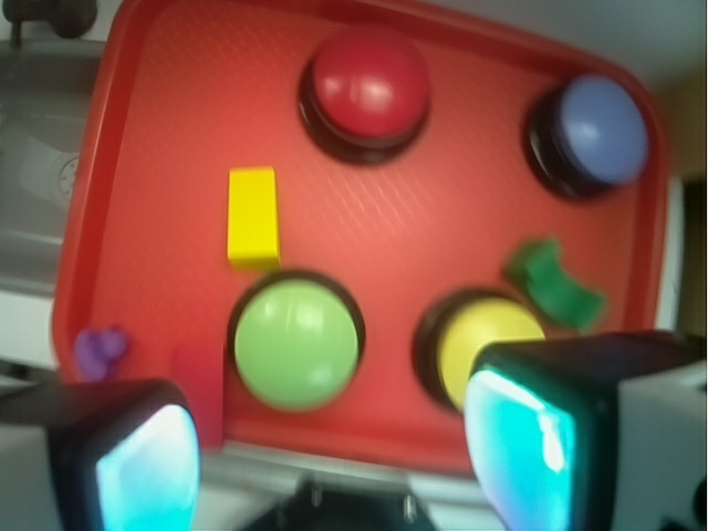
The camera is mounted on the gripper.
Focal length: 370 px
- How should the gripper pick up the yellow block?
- Grip it gently by its long sides.
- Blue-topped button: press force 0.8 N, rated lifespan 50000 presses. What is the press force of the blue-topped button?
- 0.8 N
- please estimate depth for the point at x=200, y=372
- Maybe 21 centimetres.
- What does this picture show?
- It shows a red tray seen from above, holding four round push buttons with coloured domes and a few small coloured blocks, with a gripper's glowing fingertips at the bottom of the view.
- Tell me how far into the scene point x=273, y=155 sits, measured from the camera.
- Around 24 centimetres.
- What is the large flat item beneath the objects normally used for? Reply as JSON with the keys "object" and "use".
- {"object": "tray", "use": "carrying or holding items"}
